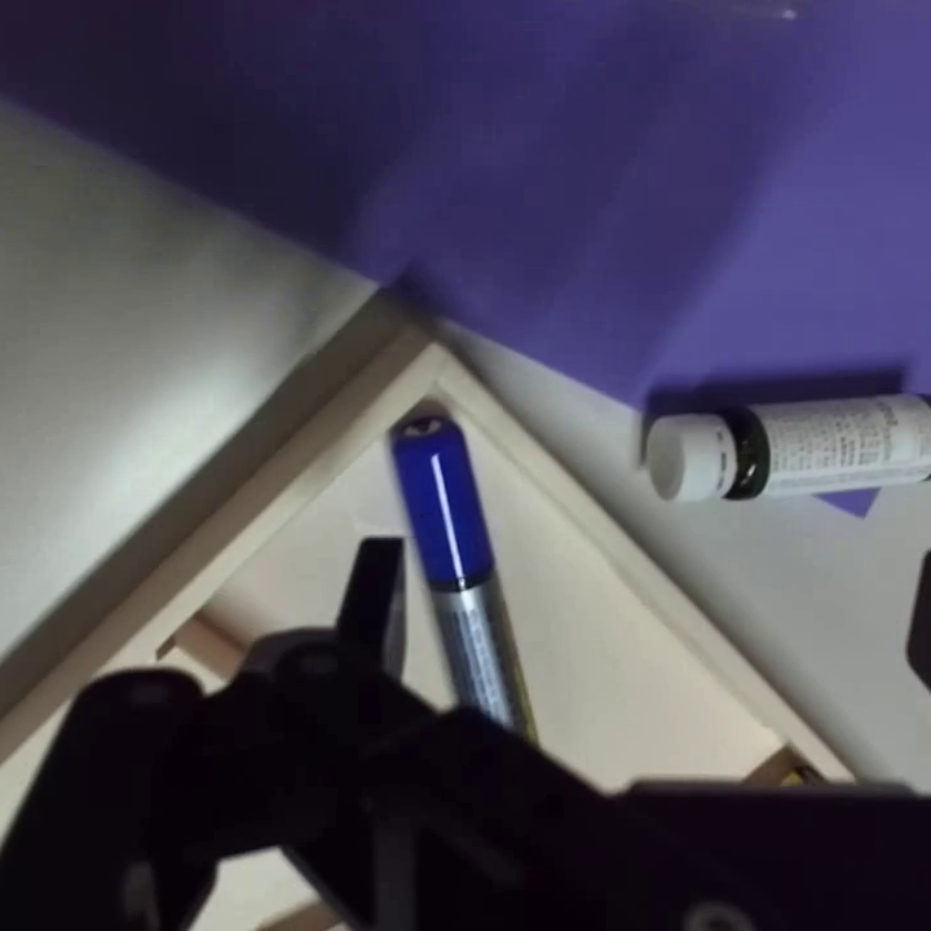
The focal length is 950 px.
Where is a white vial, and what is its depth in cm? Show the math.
Position in the image: (807, 446)
Opposite edges: (795, 402), (803, 496)
Size in pixels = √((803 - 795)² + (496 - 402)²) = 94 px
Physical size ≈ 2.4 cm
Distance from the camera = focal length · physical size / size in pixels = 950 · 2.4 / 94 = 24.3 cm
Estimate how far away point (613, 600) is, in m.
0.257
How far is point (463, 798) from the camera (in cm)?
8.6
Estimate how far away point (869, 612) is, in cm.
28.8
